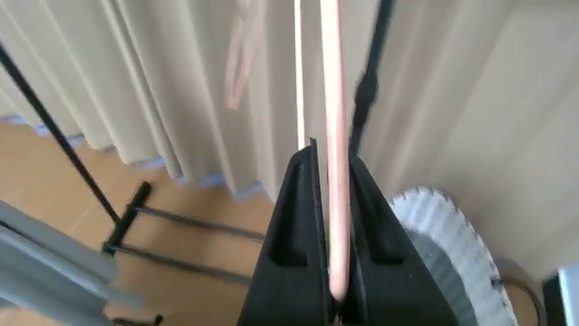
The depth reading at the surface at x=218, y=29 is 779 millimetres.
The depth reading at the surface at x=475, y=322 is 705 millimetres.
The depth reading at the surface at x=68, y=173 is 1315 millimetres.
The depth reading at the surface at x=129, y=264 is 1116 millimetres.
